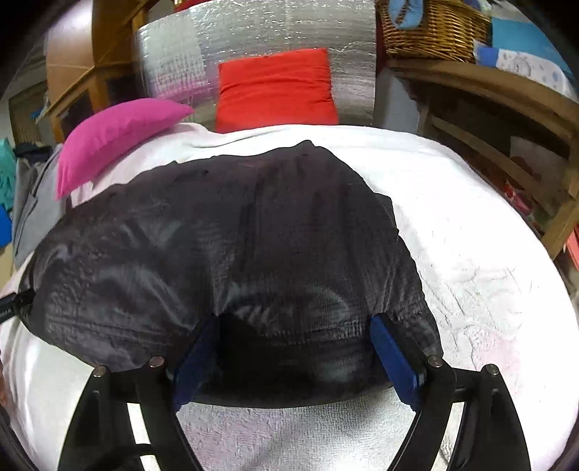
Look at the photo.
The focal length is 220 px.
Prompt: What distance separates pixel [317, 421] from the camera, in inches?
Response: 4.0 inches

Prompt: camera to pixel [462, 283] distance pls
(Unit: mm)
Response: 162 millimetres

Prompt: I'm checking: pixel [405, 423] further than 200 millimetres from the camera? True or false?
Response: false

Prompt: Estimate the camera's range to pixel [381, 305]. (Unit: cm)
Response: 11.7 centimetres

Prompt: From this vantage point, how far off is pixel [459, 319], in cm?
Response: 13.8 centimetres

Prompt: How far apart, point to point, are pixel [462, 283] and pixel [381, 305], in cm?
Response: 11.9 centimetres

